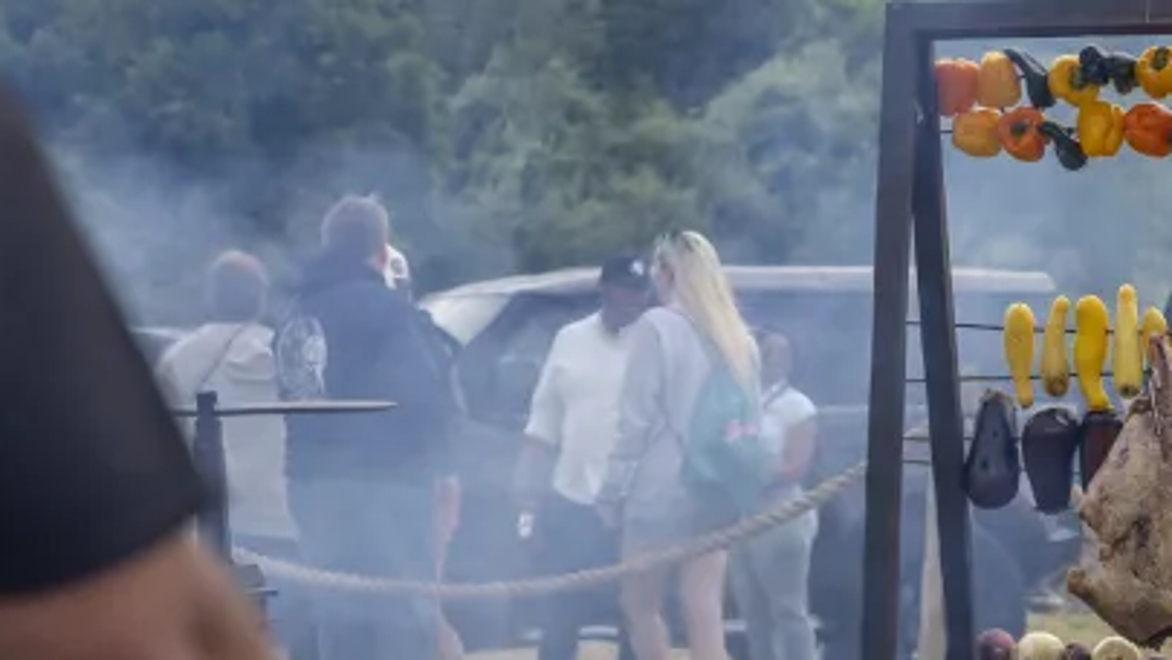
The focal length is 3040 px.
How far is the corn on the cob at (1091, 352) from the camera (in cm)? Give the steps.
Endpoints: (1092, 294), (1092, 411)
Actual span ≈ 26.5 cm
Apparent span = 411 - 294 = 117 px
Distance from the camera = focal length × actual span / apparent span = 3040 × 26.5 / 117 = 688.5 cm
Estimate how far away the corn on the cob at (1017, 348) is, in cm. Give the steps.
Endpoints: (1021, 302), (1021, 406)
Actual span ≈ 24.5 cm
Apparent span = 406 - 302 = 104 px
Distance from the camera = focal length × actual span / apparent span = 3040 × 24.5 / 104 = 716.2 cm
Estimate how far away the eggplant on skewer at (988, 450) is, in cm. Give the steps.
Endpoints: (1000, 391), (987, 509)
Actual span ≈ 26.6 cm
Apparent span = √((1000 - 987)² + (509 - 391)²) = 119 px
Distance from the camera = focal length × actual span / apparent span = 3040 × 26.6 / 119 = 679.5 cm
